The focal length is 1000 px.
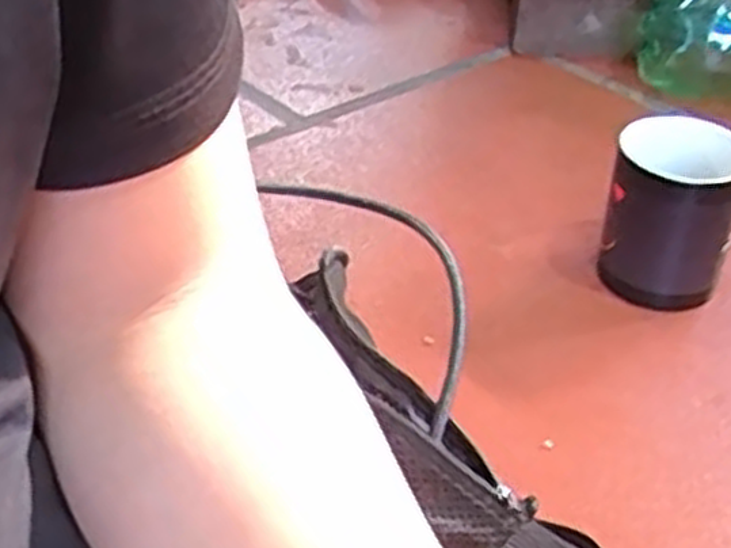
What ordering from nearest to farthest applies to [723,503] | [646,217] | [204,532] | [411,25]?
[204,532]
[723,503]
[646,217]
[411,25]

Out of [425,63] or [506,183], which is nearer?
[506,183]

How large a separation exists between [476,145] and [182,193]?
566 mm

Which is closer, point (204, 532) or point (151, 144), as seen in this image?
point (204, 532)

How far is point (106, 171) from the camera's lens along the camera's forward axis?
251 millimetres

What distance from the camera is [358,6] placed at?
1048 millimetres

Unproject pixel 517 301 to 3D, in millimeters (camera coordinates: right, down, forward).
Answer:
(95, 17, 624)

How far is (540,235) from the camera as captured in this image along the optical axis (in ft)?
2.251

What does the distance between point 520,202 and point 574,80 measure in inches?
9.28

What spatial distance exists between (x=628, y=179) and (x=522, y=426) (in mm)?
168

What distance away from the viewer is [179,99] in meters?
0.263

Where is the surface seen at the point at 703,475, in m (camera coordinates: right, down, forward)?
(0.176, 0.105, 0.515)

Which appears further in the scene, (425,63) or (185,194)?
(425,63)

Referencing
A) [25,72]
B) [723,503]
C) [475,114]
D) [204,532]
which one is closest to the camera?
[25,72]

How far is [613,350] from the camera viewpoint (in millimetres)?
588

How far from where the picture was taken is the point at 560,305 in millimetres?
626

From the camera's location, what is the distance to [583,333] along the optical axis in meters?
0.603

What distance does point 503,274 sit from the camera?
25.60 inches

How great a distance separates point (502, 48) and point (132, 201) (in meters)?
0.744

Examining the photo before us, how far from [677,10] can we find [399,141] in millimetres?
288

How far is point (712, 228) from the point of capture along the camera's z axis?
600 millimetres

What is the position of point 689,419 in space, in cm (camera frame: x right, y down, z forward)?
(17.9, 8.1, 54.6)

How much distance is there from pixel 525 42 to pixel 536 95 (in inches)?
2.49
